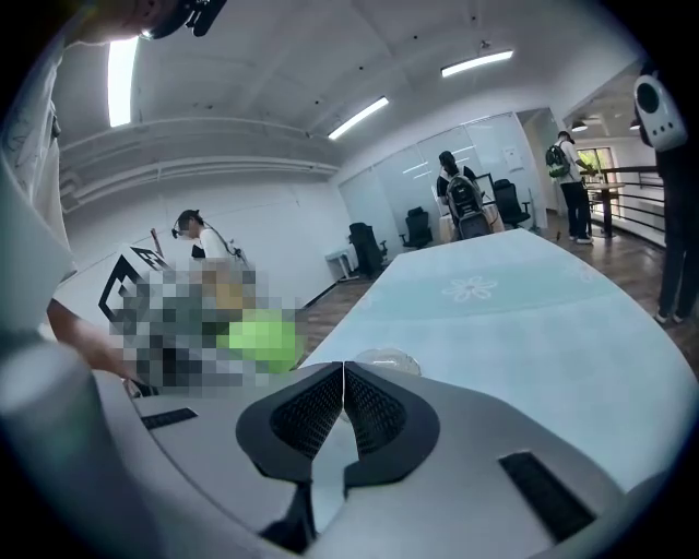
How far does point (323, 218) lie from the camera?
366.0 cm

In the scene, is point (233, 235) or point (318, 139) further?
point (318, 139)

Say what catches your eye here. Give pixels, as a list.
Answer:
- clear glass dish (381, 363)

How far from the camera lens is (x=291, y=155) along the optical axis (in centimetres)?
285.9

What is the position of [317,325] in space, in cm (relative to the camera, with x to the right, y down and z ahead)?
(-43.8, 63.8, 222.2)

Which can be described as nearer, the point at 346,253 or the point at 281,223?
the point at 281,223

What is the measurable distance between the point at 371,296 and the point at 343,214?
3929 mm

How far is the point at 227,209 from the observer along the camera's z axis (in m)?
2.185

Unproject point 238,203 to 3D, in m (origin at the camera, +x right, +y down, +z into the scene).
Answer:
(-1.840, -1.276, 2.320)

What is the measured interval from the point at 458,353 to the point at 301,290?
3.001 m

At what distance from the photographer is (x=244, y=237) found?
2.368 m

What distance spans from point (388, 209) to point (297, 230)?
2.087 metres

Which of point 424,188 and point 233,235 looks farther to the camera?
point 424,188

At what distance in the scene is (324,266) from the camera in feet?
11.604

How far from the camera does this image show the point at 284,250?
9.485 ft

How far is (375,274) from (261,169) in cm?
288.8

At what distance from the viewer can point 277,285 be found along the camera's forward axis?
271.5 cm

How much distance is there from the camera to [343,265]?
11.775ft
